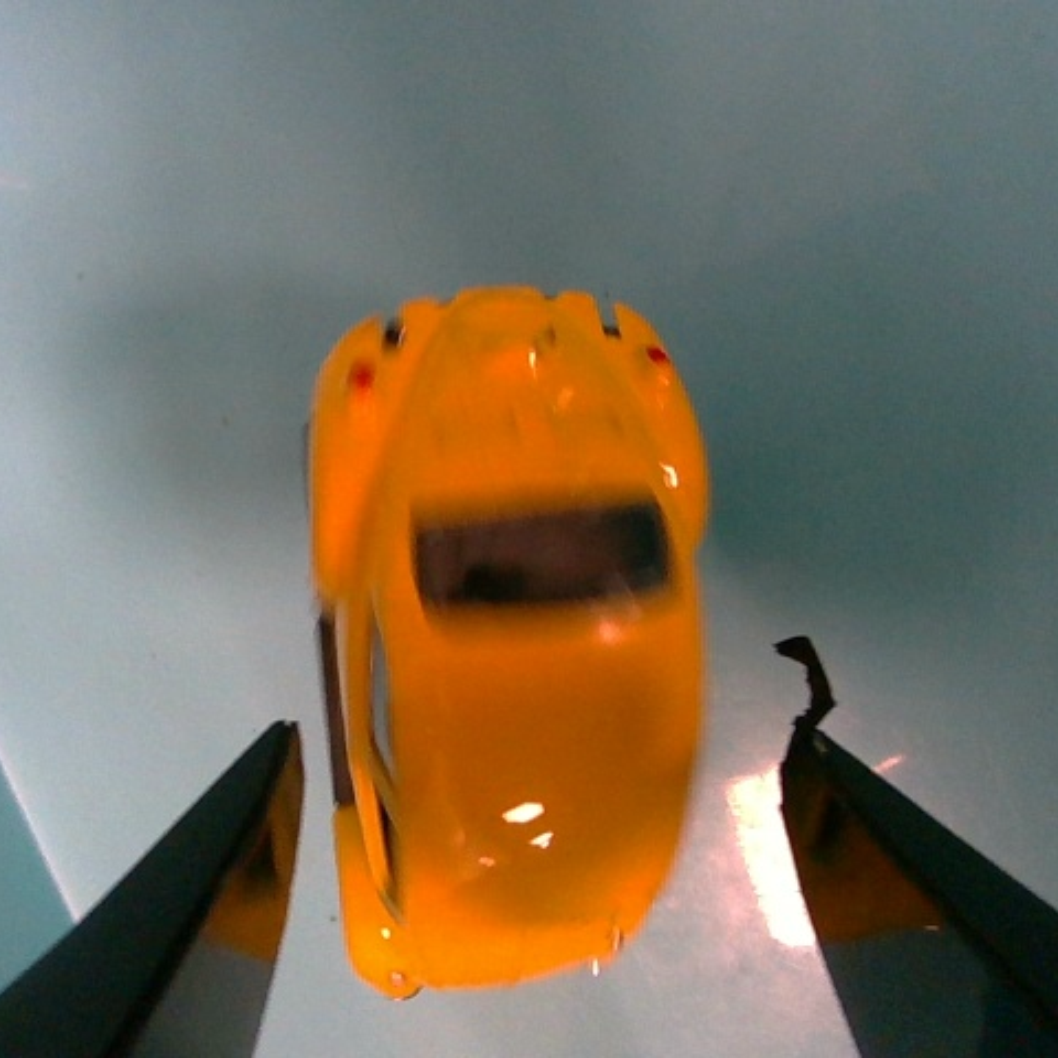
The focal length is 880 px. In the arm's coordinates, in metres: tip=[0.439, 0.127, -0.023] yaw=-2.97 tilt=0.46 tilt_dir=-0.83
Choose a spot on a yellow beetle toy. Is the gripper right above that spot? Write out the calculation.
Yellow beetle toy: pixel (512, 640)
Spot straight below the gripper: (521, 726)
Error right in the picture ≈ 0.002 m
Error up in the picture ≈ 0.015 m
Picture right, in the arm's axes = (cos(yaw), sin(yaw)) = (cos(-2.97), sin(-2.97)) = (-0.985, -0.171)
Picture up, in the arm's axes = (-sin(yaw), cos(yaw)) = (0.171, -0.985)
Move = error right × picture right + error up × picture up = 0.002 × (-0.985, -0.171) + 0.015 × (0.171, -0.985) = (0.001, -0.015) m
Target = tip + move = (0.439, 0.127) + (0.001, -0.015) = (0.440, 0.112) m
Distance to move = √(0.001² + (-0.015)²) = 0.015 m
Lined up (within 0.02 m)? 0.015 < 0.02, so yes
